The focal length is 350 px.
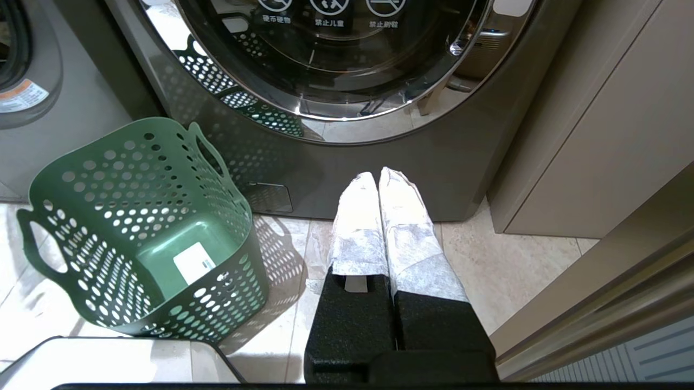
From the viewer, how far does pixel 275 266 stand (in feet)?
2.733

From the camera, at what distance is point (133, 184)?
739mm

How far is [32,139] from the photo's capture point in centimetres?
72.7

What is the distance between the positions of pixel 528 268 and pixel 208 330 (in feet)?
2.289

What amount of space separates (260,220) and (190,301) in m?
0.394

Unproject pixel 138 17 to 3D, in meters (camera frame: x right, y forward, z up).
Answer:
(-0.316, 0.521, 0.264)

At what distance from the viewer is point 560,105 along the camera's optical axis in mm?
591

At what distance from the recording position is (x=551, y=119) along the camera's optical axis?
2.027 ft

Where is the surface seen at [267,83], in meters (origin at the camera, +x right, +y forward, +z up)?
(-0.133, 0.563, 0.178)

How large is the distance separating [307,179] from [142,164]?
34.3 centimetres

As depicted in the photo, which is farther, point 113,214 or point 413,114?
point 113,214

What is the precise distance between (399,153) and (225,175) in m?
0.320

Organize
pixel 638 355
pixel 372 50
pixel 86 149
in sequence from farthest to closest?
pixel 86 149 > pixel 372 50 > pixel 638 355

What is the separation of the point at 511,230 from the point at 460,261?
0.494 ft

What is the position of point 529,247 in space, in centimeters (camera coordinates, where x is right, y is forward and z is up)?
(43.2, 84.7, -12.8)

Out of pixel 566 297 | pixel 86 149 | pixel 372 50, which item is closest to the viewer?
pixel 566 297

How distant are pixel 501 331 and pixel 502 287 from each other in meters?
0.259

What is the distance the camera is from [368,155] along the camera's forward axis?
0.689 m

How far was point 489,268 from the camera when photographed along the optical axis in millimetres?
816

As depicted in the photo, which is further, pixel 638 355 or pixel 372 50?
pixel 372 50

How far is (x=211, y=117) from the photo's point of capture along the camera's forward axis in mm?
653

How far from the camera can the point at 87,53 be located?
58.1 centimetres

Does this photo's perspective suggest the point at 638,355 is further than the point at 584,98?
No
